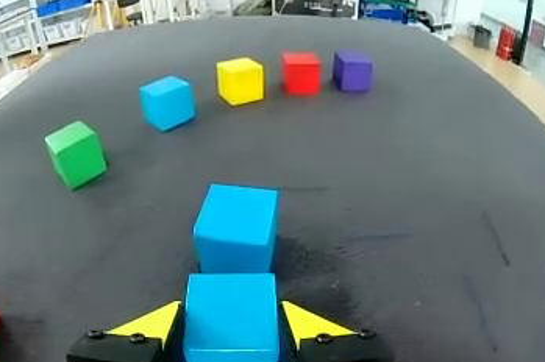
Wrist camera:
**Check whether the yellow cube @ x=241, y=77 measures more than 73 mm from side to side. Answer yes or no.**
no

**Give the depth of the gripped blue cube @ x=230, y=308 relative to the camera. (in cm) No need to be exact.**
~10 cm

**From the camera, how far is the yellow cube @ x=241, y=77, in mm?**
~261 mm

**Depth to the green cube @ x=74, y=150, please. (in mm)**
~186 mm

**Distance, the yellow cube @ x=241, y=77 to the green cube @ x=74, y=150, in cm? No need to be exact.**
~14 cm

